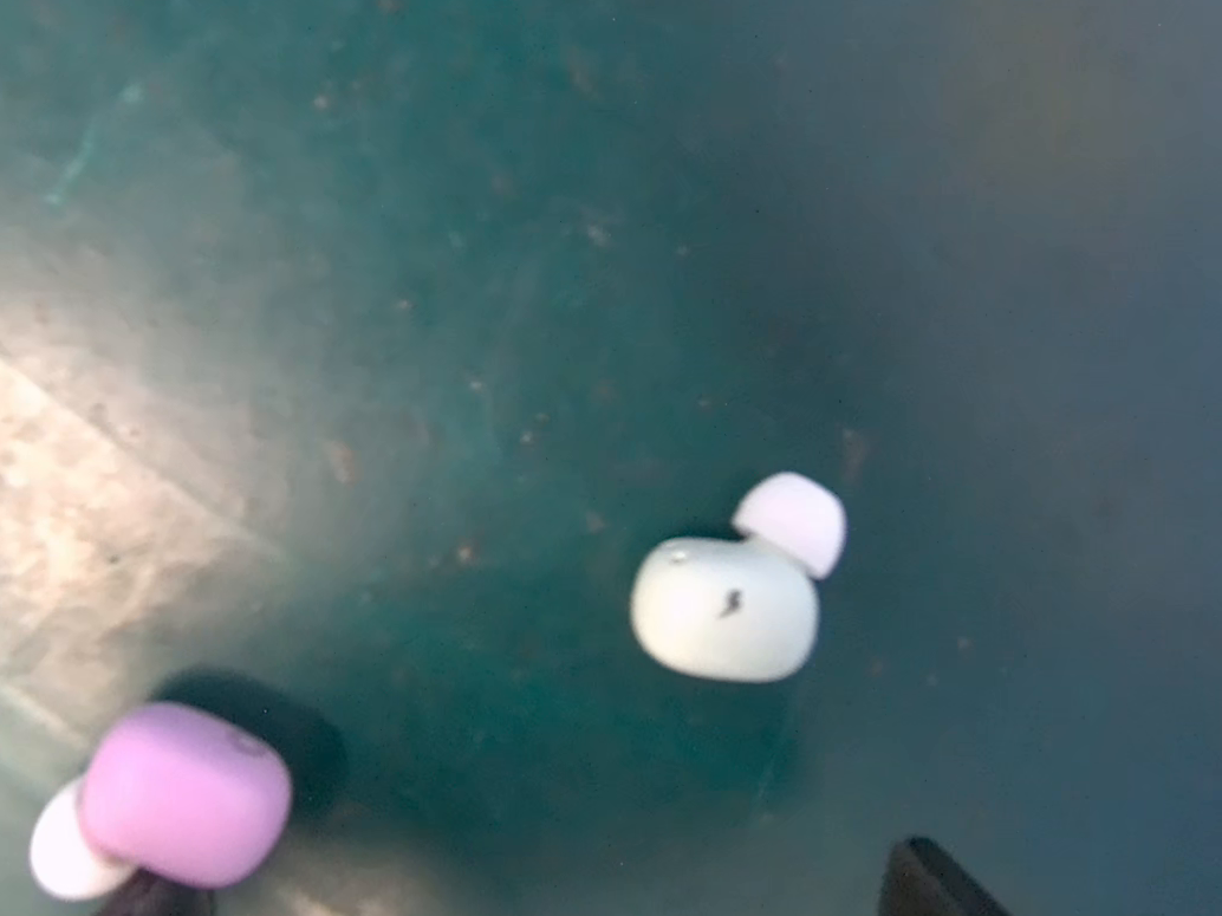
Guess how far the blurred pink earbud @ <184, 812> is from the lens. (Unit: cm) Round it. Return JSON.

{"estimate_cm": 8}

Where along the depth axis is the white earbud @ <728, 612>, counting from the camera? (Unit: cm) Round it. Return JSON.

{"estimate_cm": 9}

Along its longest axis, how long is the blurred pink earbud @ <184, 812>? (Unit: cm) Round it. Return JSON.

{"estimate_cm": 3}

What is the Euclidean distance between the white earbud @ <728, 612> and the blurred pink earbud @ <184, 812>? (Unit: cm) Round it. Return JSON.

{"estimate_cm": 6}

